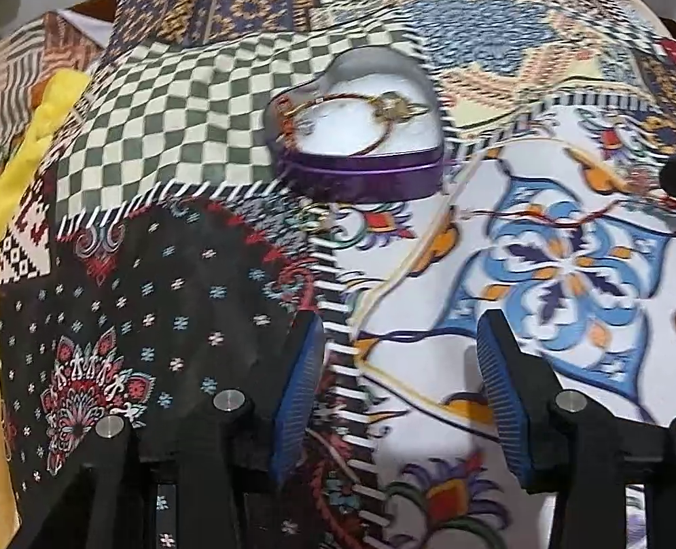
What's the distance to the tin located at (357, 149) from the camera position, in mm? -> Somewhere near 205 millimetres.
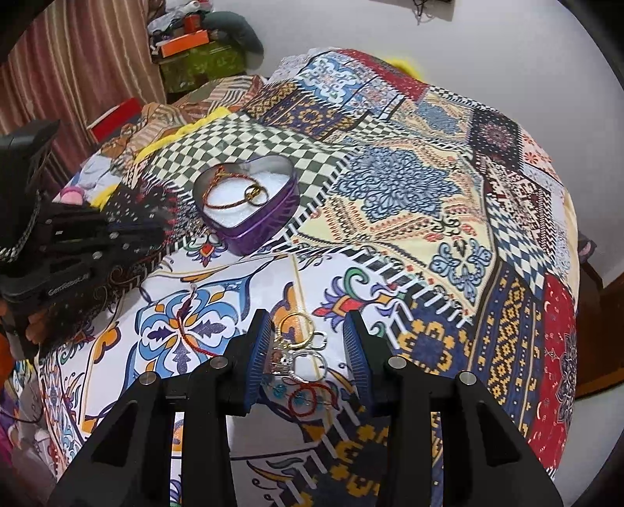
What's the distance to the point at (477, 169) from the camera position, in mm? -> Somewhere near 262 millimetres.
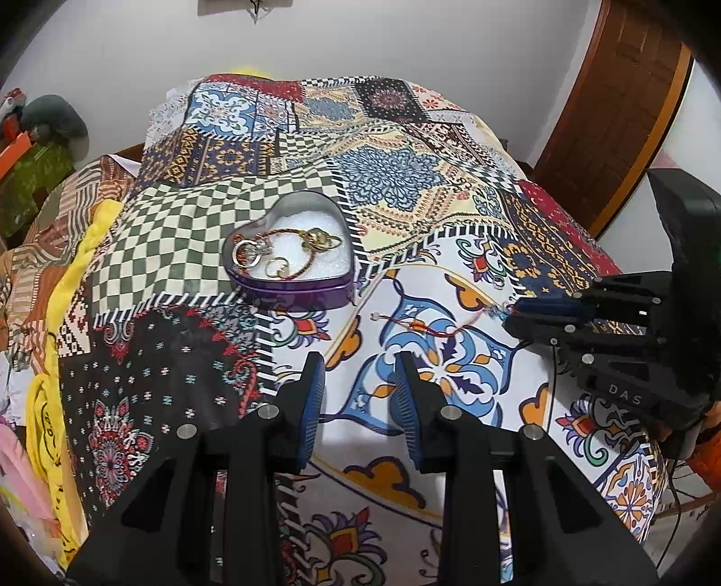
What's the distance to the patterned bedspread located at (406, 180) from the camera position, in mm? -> Somewhere near 287 millimetres.
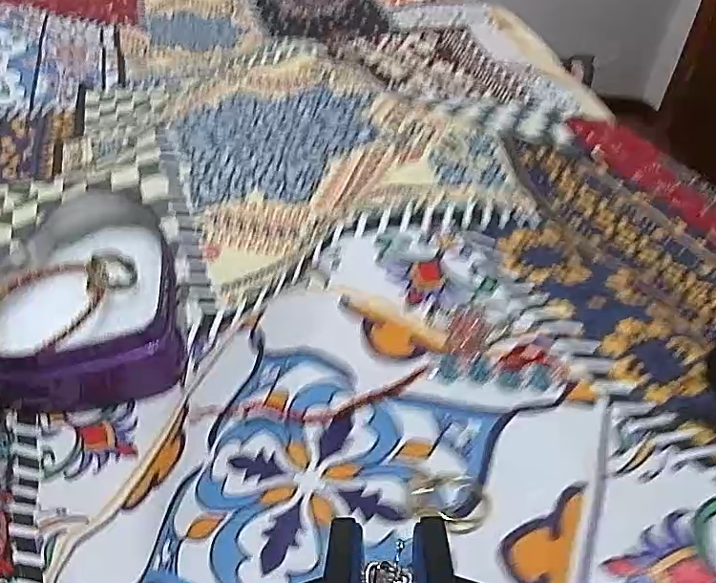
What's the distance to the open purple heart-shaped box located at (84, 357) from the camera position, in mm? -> Somewhere near 188 millimetres.
